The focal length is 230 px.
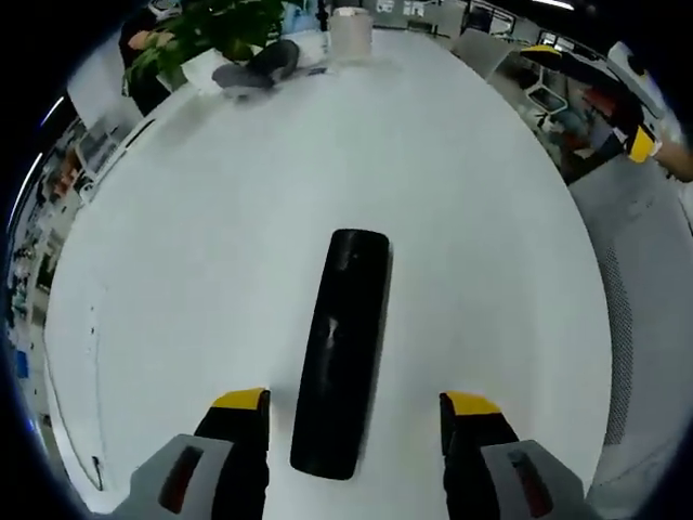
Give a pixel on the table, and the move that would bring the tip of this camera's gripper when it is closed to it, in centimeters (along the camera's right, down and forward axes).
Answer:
(196, 238), offset (-14.0, -8.8, 3.8)

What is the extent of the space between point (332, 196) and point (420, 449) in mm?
189

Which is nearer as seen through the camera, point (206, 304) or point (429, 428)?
point (429, 428)

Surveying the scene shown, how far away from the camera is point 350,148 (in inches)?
7.58

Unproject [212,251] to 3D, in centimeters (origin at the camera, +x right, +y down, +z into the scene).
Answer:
(-11.8, -2.4, 15.7)

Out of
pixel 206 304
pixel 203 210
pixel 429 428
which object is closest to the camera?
pixel 429 428

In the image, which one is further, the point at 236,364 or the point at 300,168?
the point at 300,168

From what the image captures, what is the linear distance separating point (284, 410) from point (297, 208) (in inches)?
5.66

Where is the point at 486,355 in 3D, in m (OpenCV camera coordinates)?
(0.084, 0.048, 0.127)

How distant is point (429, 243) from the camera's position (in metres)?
0.16

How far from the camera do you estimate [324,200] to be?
0.558 feet

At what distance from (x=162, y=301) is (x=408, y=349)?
7.88 inches

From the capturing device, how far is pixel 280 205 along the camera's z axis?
0.17 m

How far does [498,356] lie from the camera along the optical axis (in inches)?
4.98

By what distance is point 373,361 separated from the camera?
0.12 m

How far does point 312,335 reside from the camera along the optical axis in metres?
0.12

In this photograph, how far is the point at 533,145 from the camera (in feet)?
0.70

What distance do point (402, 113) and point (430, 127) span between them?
1.66 inches
